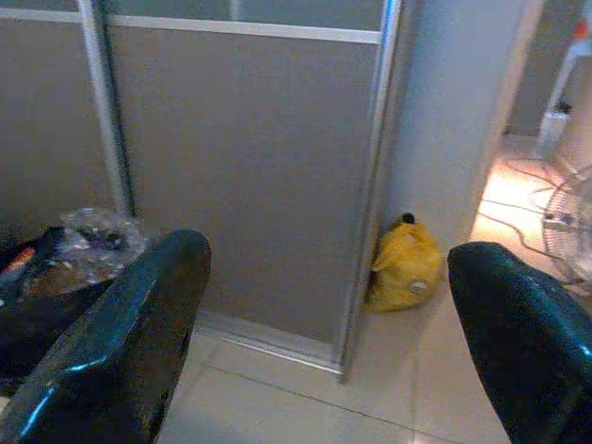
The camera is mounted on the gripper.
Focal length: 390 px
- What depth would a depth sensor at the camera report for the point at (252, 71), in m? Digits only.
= 0.782
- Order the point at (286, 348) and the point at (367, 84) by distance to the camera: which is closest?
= point at (367, 84)
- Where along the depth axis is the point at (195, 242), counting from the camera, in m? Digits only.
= 0.096
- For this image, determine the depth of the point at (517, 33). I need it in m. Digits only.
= 1.030
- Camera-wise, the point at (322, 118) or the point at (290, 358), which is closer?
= point at (322, 118)
